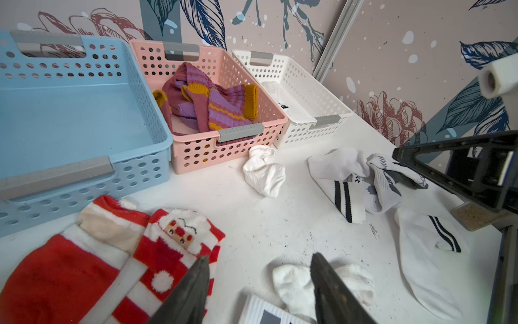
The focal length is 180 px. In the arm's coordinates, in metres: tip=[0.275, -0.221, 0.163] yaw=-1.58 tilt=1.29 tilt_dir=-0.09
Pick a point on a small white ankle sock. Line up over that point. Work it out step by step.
Small white ankle sock: pixel (294, 283)
Going straight down, the gripper lands at: (218, 313)
Offset right in the image ≈ 0.083 m
Offset up in the image ≈ 0.027 m
Image right, in the arm's axes = (cos(yaw), sin(yaw)) = (cos(-1.58), sin(-1.58)) = (-0.009, -1.000)
Image up, in the arm's axes = (-sin(yaw), cos(yaw)) = (1.000, -0.009)
Move = offset right × image right + offset up × image up = 0.083 × (-0.009, -1.000) + 0.027 × (1.000, -0.009) = (0.026, -0.083) m
Goal = tip + move = (0.275, -0.221) + (0.026, -0.083) = (0.301, -0.304) m
Distance to move = √(0.026² + (-0.083)²) = 0.087 m
Lined up before moving (within 0.02 m)? 0.087 ≥ 0.02, so no
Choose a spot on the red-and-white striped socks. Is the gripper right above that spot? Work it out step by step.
Red-and-white striped socks: pixel (168, 247)
Going straight down, the gripper lands at: (218, 313)
Offset right in the image ≈ -0.065 m
Offset up in the image ≈ 0.047 m
Image right, in the arm's axes = (cos(yaw), sin(yaw)) = (cos(-1.58), sin(-1.58)) = (-0.009, -1.000)
Image up, in the arm's axes = (-sin(yaw), cos(yaw)) = (1.000, -0.009)
Move = offset right × image right + offset up × image up = -0.065 × (-0.009, -1.000) + 0.047 × (1.000, -0.009) = (0.048, 0.065) m
Goal = tip + move = (0.275, -0.221) + (0.048, 0.065) = (0.323, -0.156) m
Distance to move = √(0.048² + 0.065²) = 0.081 m
Lined up (within 0.02 m)? 0.081 ≥ 0.02, so no
